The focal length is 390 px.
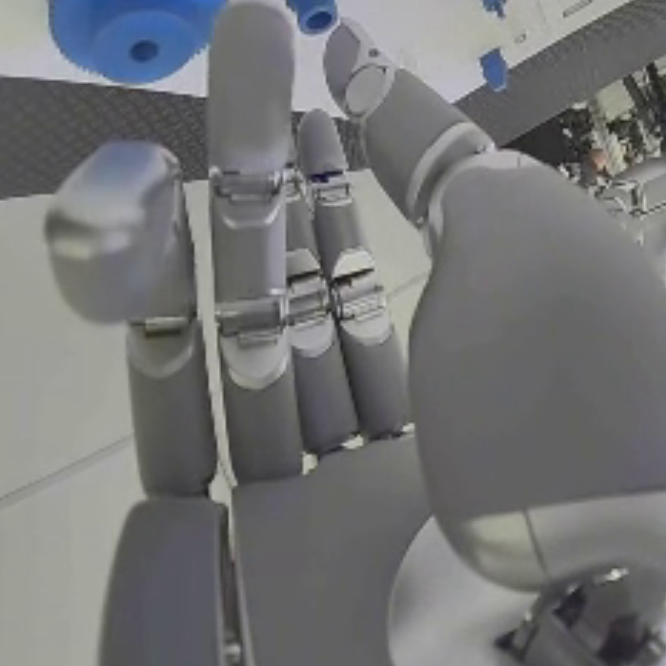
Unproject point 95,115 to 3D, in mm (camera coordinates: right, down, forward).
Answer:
(-129, -80, 173)

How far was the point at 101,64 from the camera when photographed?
10.5cm

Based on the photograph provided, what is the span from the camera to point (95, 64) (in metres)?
0.104

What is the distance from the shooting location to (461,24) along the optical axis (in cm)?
19.4

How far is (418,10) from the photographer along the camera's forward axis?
17.0cm

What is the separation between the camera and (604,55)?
32.8 centimetres

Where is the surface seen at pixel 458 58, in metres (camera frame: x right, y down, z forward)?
(0.088, -0.159, 0.239)

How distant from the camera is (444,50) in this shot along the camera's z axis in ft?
0.727

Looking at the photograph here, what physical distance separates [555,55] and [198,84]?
0.332 metres

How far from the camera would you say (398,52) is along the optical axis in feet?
0.683

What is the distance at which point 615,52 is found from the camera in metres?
0.330

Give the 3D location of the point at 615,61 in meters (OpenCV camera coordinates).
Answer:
(0.366, -0.274, 0.355)

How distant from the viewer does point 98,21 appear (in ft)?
0.298

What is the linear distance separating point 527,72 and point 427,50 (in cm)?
18.2
